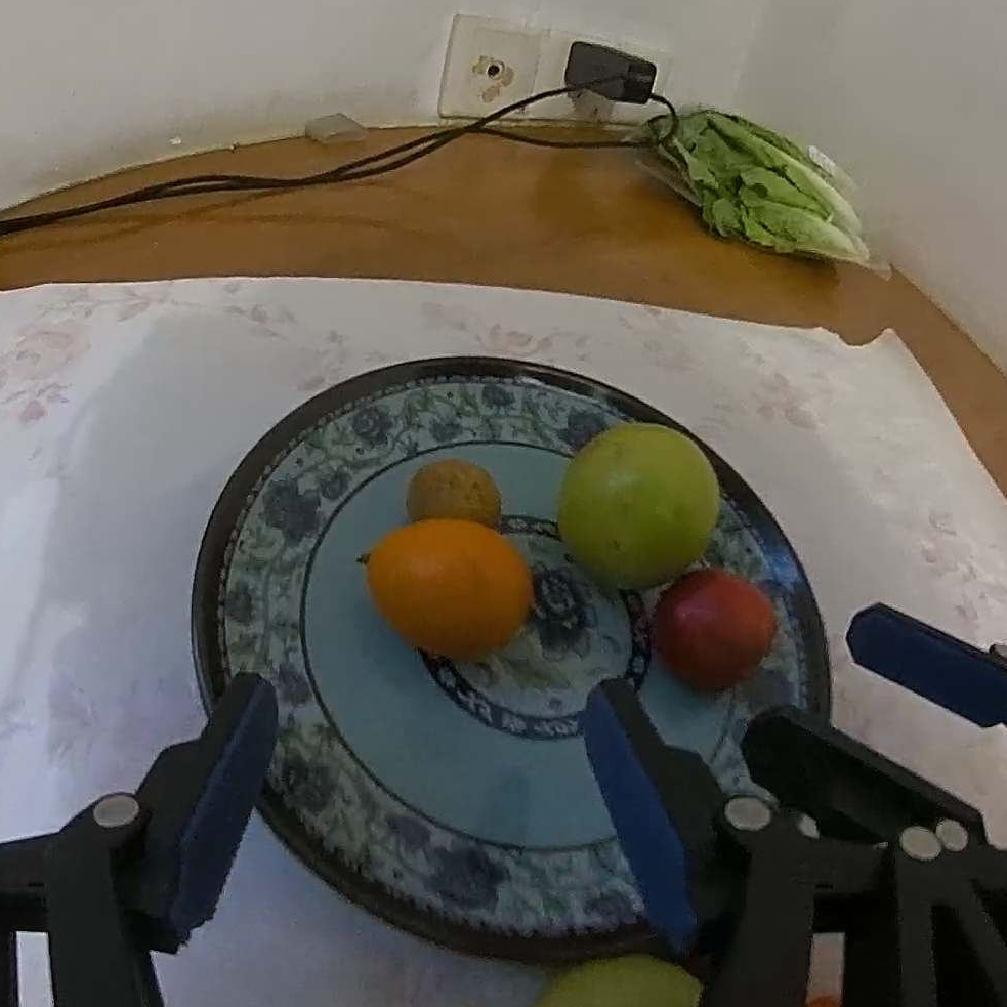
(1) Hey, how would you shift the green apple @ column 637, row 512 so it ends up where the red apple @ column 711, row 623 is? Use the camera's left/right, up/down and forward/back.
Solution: 1.9 centimeters to the right, 2.7 centimeters down and 0.5 centimeters back.
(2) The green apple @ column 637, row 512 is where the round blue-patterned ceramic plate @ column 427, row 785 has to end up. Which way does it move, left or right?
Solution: Right.
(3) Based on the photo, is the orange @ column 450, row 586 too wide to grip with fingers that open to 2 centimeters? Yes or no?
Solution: Yes.
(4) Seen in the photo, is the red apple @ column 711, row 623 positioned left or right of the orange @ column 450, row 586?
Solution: Right.
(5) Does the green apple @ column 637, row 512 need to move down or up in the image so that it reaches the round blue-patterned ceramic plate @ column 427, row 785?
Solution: Down.
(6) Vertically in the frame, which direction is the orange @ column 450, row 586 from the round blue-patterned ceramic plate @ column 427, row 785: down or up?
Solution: Up.
